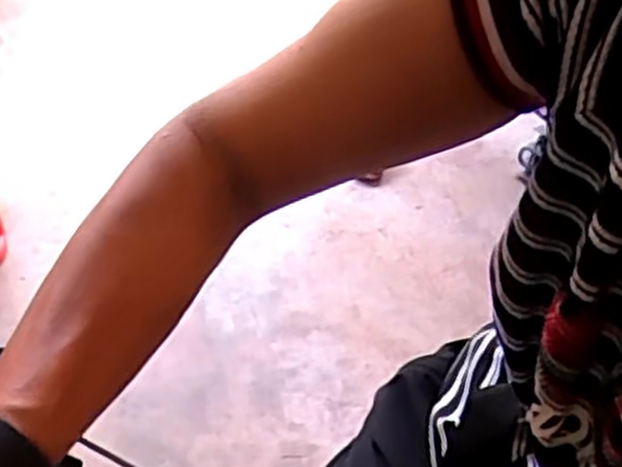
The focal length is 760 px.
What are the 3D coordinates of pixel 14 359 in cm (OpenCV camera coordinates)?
(-12.1, 5.2, 30.2)

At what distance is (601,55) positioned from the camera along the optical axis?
0.258 m

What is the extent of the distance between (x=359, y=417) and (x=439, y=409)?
70.4cm

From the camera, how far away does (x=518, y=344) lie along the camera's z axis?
0.362 meters

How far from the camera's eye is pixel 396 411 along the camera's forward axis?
1.787 ft

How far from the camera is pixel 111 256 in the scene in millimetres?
324

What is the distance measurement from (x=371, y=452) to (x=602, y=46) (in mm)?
346

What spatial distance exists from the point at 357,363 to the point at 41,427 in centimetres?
97.8

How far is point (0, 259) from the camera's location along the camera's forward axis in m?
1.249

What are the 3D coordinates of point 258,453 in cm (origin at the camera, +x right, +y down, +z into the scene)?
(-7.8, 31.2, 111.3)

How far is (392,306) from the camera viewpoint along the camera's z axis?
1345 mm

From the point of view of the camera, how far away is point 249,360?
1210 mm

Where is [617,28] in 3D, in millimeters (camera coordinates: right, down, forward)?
(94, -64, 251)

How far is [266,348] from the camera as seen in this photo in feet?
4.053

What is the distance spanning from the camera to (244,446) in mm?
1115

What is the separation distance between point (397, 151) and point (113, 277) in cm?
13.9
